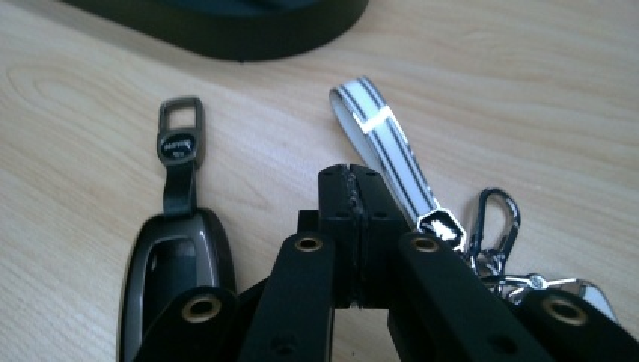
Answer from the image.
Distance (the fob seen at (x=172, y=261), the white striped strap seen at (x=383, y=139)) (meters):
0.097
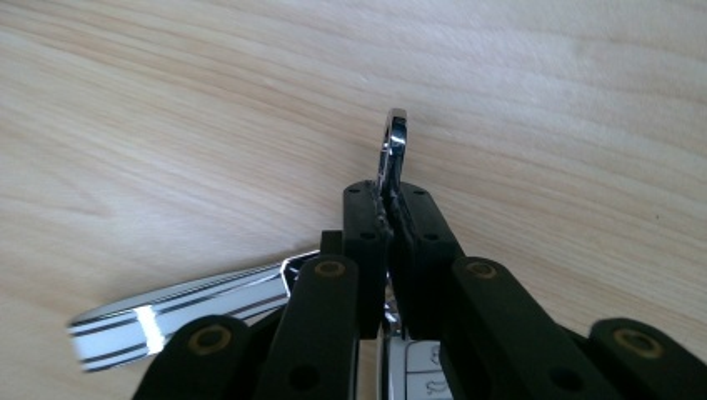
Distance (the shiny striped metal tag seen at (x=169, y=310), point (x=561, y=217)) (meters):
0.133
